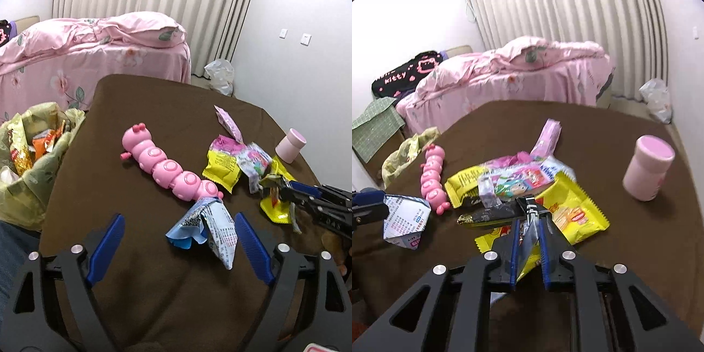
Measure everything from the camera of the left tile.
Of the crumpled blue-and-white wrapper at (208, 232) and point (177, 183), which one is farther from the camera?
Point (177, 183)
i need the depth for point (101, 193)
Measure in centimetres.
16.4 cm
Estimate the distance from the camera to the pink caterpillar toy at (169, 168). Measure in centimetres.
17.9 cm
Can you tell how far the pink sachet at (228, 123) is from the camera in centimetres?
30.2 cm
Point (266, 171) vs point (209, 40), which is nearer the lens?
Point (266, 171)
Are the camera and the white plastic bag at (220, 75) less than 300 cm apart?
Yes
